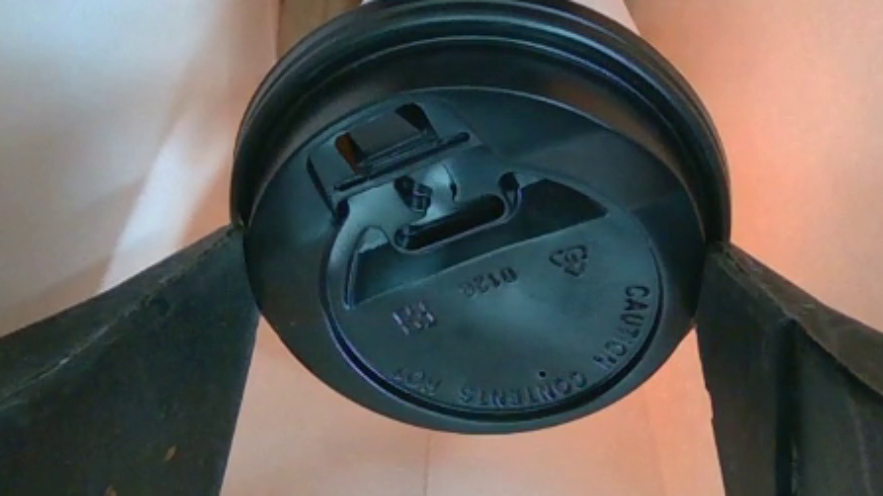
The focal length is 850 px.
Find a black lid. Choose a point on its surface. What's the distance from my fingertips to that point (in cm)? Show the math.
Where the fingertips would meet: at (475, 250), depth ≈ 14.9 cm
Black lid: at (479, 170), depth ≈ 13.1 cm
Ahead = object depth − fingertip depth = 13.1 − 14.9 = -1.8 cm
Right of the fingertips ≈ 0.1 cm
Down from the fingertips ≈ -1.4 cm
Total distance = √(ahead² + right² + down²) = √((-1.8)² + 0.1² + (-1.4)²) = 2.3 cm
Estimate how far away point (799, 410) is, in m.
0.092
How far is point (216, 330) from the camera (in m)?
0.125
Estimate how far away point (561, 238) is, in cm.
13.6
